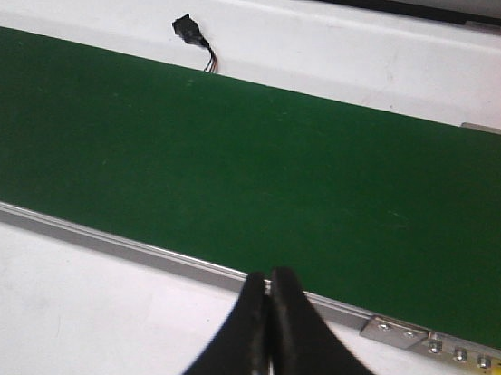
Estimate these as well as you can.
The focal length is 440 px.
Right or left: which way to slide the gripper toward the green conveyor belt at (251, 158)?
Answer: left
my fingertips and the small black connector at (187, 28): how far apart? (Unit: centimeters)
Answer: approximately 39.1 cm
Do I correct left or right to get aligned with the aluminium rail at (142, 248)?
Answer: left
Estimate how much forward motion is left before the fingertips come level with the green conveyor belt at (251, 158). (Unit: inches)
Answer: approximately 8.1 in
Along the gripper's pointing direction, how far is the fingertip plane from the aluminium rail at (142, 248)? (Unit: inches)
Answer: approximately 6.4 in
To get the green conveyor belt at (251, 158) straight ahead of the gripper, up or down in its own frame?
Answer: down
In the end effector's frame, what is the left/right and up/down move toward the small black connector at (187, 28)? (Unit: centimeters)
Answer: left 7.9 cm; up 6.0 cm
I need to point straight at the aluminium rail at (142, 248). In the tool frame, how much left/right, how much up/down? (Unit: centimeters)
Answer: left 8.4 cm; down 7.3 cm
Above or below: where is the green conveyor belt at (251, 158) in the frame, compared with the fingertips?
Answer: above
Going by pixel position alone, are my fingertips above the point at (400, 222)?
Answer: no
